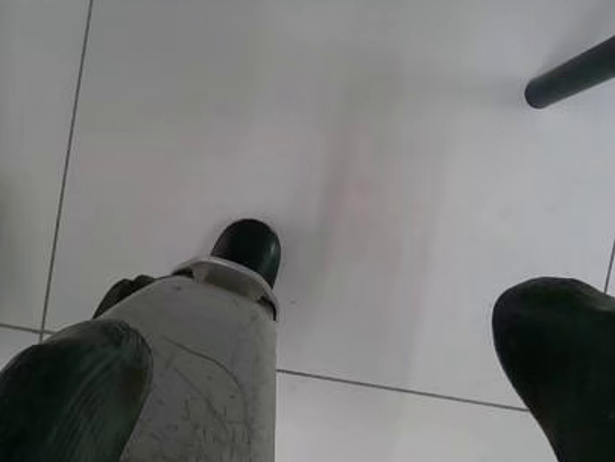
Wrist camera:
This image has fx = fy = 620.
For this image, determine the depth of pixel (x=316, y=183). Round it. Use a full sentence. The distance between the lens and pixel (x=316, y=183) is 60 centimeters.
I want to know how far pixel (x=500, y=20) is from the camera. Round it. Use a full sentence. Seen from the camera, pixel (x=500, y=20) lies at a depth of 61 centimeters.
How far from the camera would you say pixel (x=255, y=257) is? Round it. Use a full sentence. In camera coordinates, pixel (x=255, y=257) has a depth of 56 centimeters.
Estimate, in the real 3D scene, the distance from pixel (x=214, y=40) to pixel (x=114, y=125). Round it. Use a full sentence. Measured in 3D, the distance from pixel (x=214, y=40) to pixel (x=114, y=125) is 13 centimeters.
